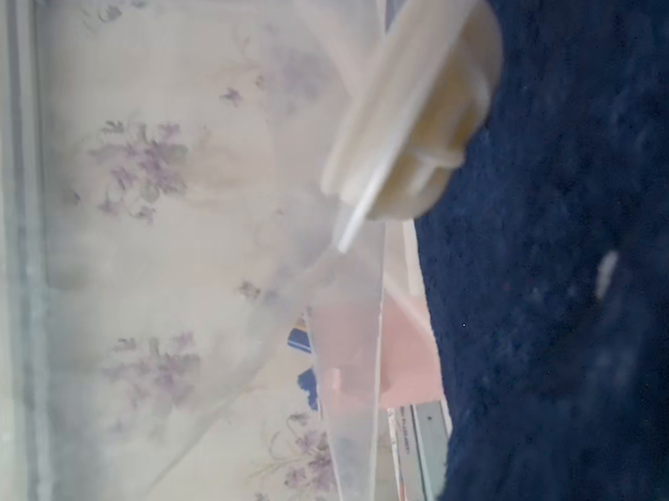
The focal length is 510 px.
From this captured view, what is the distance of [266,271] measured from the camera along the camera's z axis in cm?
62.8

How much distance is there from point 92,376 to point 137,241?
14.3 centimetres

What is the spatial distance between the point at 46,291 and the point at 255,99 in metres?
0.299

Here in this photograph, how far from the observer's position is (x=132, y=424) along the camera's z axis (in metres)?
0.594

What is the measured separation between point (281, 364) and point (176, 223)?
0.632ft

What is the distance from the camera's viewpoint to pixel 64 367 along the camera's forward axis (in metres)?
0.596

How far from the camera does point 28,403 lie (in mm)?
568

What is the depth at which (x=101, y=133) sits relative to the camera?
637 millimetres

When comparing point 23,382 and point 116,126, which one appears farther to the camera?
point 116,126

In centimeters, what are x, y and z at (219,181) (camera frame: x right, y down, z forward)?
(-12.7, -7.5, 64.0)

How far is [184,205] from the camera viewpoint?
63.3 cm

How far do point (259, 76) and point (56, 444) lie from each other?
43.9 cm

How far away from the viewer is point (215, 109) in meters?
0.653

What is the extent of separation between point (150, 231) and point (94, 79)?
0.563ft

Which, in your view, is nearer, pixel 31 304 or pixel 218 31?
pixel 31 304

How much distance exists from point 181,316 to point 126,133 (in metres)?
0.203

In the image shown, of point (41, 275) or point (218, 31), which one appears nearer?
point (41, 275)

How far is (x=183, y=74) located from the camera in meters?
0.655

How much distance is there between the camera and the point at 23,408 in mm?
567

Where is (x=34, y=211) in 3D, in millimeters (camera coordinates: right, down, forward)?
(-294, -35, 589)

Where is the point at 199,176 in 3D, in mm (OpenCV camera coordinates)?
(-149, -79, 639)
